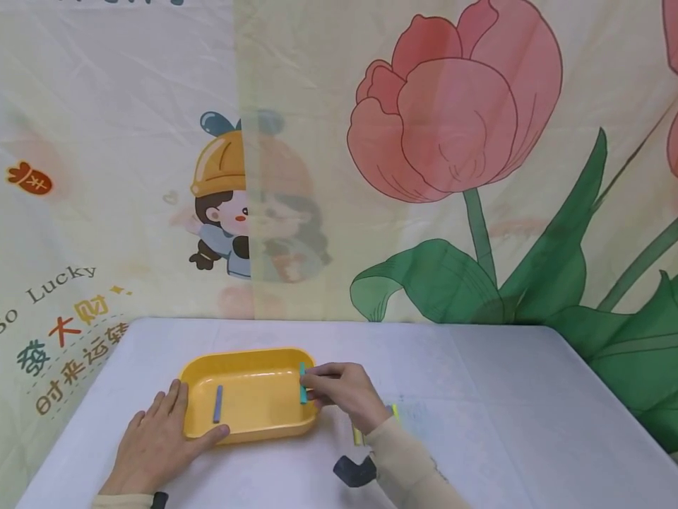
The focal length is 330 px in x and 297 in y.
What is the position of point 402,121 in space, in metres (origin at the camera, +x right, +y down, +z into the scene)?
(0.089, -0.213, 0.493)

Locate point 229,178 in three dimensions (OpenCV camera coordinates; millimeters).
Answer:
(-187, -144, 548)

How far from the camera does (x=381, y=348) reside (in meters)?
0.74

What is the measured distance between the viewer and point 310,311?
769 mm

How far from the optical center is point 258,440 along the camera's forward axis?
0.52 metres

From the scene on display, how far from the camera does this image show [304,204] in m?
0.57

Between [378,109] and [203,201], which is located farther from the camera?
[203,201]

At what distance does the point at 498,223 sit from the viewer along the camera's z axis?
62.6 centimetres

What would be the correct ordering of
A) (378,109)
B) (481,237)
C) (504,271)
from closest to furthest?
1. (378,109)
2. (481,237)
3. (504,271)

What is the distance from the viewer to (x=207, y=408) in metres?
0.56

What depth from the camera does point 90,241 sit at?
1.888 feet

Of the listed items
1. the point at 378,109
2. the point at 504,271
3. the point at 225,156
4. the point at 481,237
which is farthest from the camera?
the point at 504,271

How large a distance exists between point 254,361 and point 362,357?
9.26 inches

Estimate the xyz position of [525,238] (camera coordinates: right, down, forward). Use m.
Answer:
(0.339, -0.032, 0.657)

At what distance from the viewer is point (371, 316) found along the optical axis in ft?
2.59

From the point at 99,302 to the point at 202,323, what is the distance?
226 millimetres

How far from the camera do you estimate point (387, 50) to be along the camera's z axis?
42.7cm

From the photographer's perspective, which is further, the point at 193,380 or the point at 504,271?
the point at 504,271

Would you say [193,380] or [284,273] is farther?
[284,273]

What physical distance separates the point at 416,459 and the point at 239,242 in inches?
18.43

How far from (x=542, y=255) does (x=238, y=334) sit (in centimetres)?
65.3

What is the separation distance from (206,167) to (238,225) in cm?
12.8

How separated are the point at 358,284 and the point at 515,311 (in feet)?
1.25
